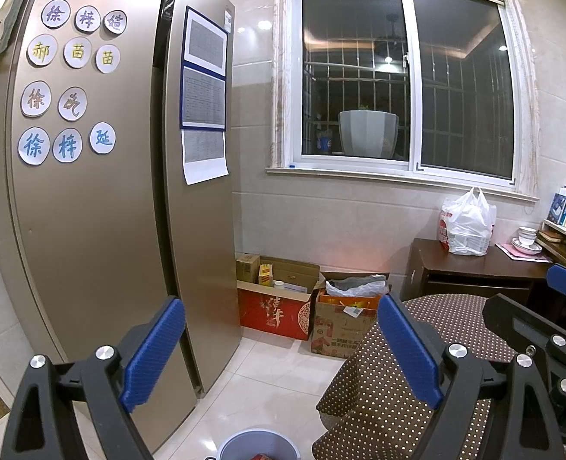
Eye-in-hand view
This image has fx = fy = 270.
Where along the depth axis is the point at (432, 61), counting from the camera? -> 109.1 cm.
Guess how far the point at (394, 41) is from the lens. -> I'd estimate 115.4 cm.
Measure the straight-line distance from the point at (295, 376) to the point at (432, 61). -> Estimated: 183.9 cm.
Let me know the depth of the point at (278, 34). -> Roughly 122.1 cm from the viewpoint.
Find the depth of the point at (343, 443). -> The depth is 32.6 cm.
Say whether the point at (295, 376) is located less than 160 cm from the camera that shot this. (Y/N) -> Y
